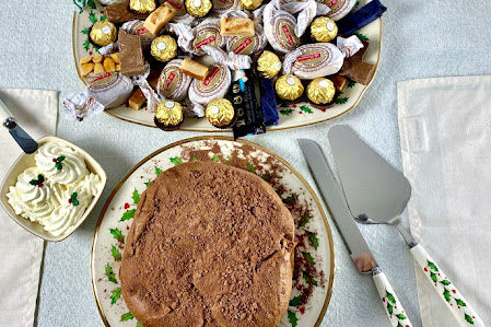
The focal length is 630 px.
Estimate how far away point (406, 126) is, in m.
0.706
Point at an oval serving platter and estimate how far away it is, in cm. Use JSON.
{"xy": [201, 125], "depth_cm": 69.3}
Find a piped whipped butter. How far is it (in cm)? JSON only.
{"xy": [55, 189], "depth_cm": 65.5}
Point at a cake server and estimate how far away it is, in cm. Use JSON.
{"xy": [387, 207], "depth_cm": 66.6}
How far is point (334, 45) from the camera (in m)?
0.691
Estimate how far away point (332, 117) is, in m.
0.684
